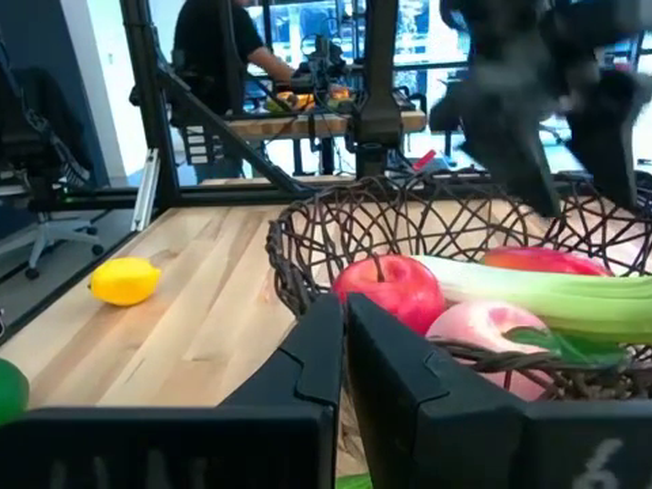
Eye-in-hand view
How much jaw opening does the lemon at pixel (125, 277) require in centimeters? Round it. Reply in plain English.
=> roughly 6 cm
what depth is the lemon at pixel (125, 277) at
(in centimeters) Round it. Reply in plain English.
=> I'd say 46 cm.
